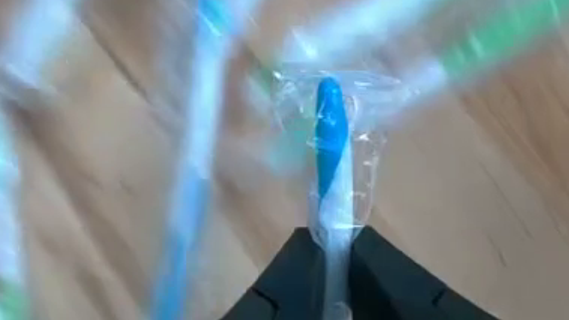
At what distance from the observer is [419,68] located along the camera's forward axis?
0.158 m

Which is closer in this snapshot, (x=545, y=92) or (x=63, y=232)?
(x=545, y=92)

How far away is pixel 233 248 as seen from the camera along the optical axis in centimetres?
16.5

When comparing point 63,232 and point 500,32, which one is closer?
point 500,32

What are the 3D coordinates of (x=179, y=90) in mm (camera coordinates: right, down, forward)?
(-37, -24, 172)

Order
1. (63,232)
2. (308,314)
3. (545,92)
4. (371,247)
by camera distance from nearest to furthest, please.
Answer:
1. (308,314)
2. (371,247)
3. (545,92)
4. (63,232)

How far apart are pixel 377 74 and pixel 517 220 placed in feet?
0.209

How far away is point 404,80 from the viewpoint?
0.518 ft

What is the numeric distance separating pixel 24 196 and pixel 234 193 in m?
0.080

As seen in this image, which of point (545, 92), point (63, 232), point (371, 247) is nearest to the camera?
point (371, 247)

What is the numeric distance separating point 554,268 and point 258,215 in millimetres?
94

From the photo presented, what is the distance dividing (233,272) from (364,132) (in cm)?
6.4

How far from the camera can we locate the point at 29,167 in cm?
18.1

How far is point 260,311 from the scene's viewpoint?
6.7cm

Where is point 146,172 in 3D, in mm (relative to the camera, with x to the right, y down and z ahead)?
(-49, 4, 173)

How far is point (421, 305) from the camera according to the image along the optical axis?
6.8 centimetres

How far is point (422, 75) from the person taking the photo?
0.157m

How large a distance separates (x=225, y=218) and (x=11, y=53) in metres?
0.106

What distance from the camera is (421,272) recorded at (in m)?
0.080

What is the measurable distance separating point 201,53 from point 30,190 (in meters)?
0.082

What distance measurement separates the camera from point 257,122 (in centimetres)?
16.6

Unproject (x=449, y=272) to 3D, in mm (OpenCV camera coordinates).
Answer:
(52, 36, 152)

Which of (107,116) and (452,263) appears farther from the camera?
(107,116)
